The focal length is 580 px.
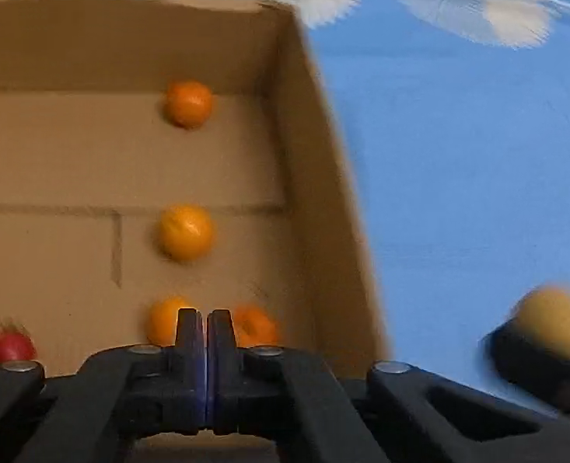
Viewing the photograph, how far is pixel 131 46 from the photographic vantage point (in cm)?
44.7

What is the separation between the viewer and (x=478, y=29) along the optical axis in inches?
27.22

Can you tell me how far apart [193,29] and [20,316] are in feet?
0.85

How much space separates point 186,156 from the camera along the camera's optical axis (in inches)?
17.98

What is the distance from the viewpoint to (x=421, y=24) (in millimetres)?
672

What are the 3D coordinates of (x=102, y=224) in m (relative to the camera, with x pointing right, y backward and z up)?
(-0.133, -0.408, 0.004)

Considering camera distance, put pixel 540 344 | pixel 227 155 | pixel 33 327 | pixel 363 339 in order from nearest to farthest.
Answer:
1. pixel 540 344
2. pixel 363 339
3. pixel 33 327
4. pixel 227 155

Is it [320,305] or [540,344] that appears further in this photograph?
[320,305]

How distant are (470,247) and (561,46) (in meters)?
0.41

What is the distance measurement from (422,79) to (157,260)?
37.0 centimetres

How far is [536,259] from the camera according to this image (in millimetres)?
490

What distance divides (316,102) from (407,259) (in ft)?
0.52

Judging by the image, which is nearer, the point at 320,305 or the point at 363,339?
the point at 363,339

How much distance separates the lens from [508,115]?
1.978ft

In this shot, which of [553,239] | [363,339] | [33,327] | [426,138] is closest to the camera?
[363,339]

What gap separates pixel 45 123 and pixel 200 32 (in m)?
0.15

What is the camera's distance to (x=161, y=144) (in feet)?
1.51

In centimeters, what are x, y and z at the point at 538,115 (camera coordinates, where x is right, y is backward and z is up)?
(29.6, -61.4, 12.7)

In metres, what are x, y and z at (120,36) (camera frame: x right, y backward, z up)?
(-0.132, -0.436, 0.158)

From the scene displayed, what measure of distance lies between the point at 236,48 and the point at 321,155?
0.15 metres

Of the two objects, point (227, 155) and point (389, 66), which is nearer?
point (227, 155)

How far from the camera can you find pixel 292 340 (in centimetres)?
37.9

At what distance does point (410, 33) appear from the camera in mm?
656
